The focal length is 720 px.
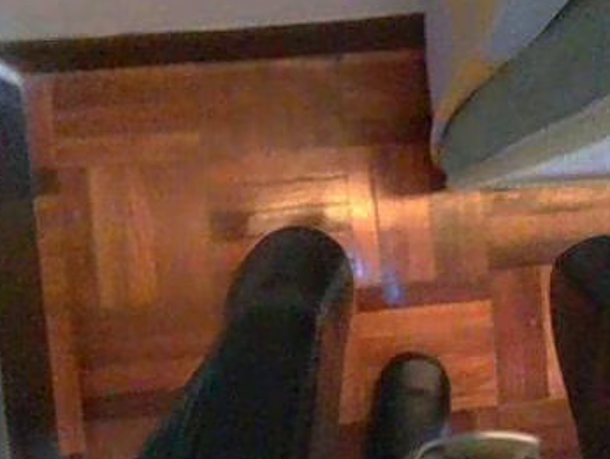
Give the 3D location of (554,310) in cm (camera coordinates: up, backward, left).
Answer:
(-1.2, -10.2, -3.7)

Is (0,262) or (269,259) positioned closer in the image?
(269,259)

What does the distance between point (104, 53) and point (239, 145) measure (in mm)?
136

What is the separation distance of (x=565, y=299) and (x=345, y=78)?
0.573 metres

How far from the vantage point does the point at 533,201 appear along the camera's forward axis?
64.4 centimetres

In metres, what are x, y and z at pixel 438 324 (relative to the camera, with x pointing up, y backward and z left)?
(-0.089, -0.650, -0.123)

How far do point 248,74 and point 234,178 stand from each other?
0.095 m

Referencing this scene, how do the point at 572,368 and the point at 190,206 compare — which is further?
the point at 190,206

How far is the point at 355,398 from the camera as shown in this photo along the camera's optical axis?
65.7 centimetres

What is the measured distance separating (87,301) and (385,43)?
1.162 ft

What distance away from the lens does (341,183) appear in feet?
2.143

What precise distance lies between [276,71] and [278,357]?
60.5cm

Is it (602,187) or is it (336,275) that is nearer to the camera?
(336,275)

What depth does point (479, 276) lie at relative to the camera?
646 mm

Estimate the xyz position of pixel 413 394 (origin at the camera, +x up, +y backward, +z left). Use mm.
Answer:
(-147, -622, -96)

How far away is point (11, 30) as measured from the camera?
569 mm

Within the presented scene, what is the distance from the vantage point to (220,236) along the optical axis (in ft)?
2.172

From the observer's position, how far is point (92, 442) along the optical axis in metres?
0.661

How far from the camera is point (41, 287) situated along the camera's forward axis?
0.659 m

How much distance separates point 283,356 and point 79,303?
62.9 cm

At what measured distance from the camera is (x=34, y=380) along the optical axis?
0.620m
